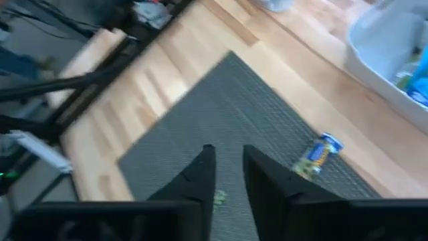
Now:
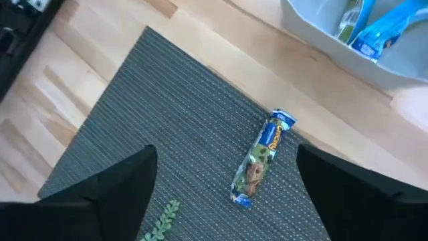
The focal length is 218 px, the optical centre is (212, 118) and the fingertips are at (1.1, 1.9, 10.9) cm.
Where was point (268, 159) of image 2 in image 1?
[312, 173]
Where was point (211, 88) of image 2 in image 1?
[273, 106]
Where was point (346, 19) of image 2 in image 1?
[406, 70]
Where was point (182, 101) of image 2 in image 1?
[247, 112]
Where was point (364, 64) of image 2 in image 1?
[416, 110]
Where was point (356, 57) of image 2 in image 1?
[409, 103]
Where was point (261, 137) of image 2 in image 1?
[309, 153]
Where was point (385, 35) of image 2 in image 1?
out of view
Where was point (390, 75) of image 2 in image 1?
out of view
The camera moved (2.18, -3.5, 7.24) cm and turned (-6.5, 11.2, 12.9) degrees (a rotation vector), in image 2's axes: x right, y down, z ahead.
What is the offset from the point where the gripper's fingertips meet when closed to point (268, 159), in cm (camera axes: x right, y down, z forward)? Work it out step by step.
Same point in image 1: (312, 173)
Lens distortion: small
Without the rotation = (312, 173) rotated by (6.5, -11.2, -12.9) degrees = (269, 128)
Parallax in y = 128 - 159 = -31 px
Pixels from centre = 128 - 118 = 10 px
Depth = (focal length · move down - pixels from centre · move ahead) / parallax = (218 · (-3.5) - 10 · 7.24) / (-31) = (-763 - 72.4) / (-31) = -835.4 / (-31) = 26.9 cm
Right of the camera = (x - centre x) · depth / focal length = (268 - 212) · 26.9 / 218 = 6.9 cm
Down from the camera = (y - centre y) · depth / focal length = (159 - 118) · 26.9 / 218 = 5.1 cm
From the fingertips = (right, down, depth) - fingertips = (6.9, 5.1, 26.9) - (1.1, 1.9, 10.9) = (5.8, 3.2, 16.0) cm
Would closing now pinch that exact spot? no
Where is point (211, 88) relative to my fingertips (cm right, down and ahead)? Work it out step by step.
Same point in image 1: (273, 106)
Lens distortion: small, but there's too little parallax to triangulate reliably
Depth by eye ≈ 31.8 cm
Right of the camera = (x - centre x) · depth / focal length = (211 - 212) · 31.8 / 218 = -0.1 cm
Down from the camera = (y - centre y) · depth / focal length = (88 - 118) · 31.8 / 218 = -4.4 cm
From the fingertips = (right, down, depth) - fingertips = (-0.1, -4.4, 31.8) - (1.1, 1.9, 10.9) = (-1.2, -6.3, 20.9) cm
Would closing now pinch that exact spot? no
